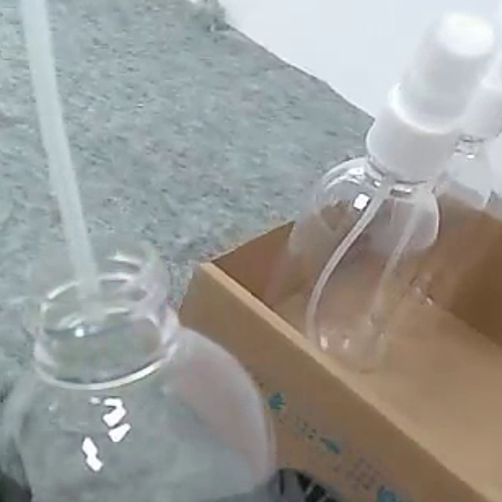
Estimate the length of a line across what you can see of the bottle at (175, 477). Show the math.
Real size ≈ 4.3 cm
Endpoints: (3, 490), (272, 470)
Size in pixels = √((272 − 3)² + (490 − 470)²) = 270 px
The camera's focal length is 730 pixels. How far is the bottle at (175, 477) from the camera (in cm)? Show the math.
Distance from the camera = focal length × real size ÷ size in pixels = 730 × 4.3 ÷ 270 = 11.6 cm
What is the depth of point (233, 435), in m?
0.112
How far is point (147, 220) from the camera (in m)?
0.339
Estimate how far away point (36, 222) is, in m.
0.314
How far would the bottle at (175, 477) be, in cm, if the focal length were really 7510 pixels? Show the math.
Distance from the camera = focal length × real size ÷ size in pixels = 7510 × 4.3 ÷ 270 = 119.6 cm
